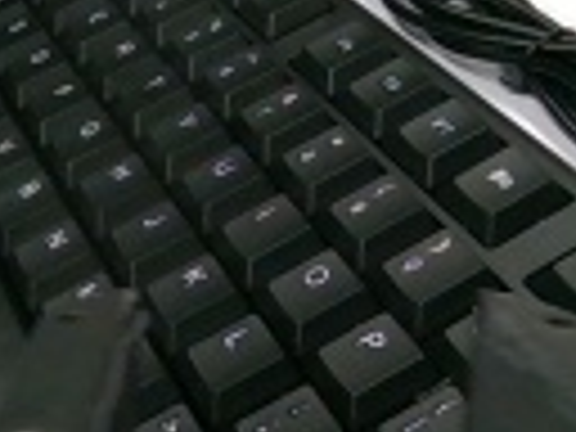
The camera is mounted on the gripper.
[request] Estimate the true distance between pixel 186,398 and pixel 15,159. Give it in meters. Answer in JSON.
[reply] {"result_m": 0.082}
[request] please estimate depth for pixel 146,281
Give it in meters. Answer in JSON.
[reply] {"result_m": 0.189}
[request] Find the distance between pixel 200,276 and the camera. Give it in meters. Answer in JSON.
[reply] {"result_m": 0.186}
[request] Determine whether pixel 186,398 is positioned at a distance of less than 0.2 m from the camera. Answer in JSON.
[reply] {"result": true}
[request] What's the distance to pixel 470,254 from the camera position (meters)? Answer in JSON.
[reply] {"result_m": 0.177}
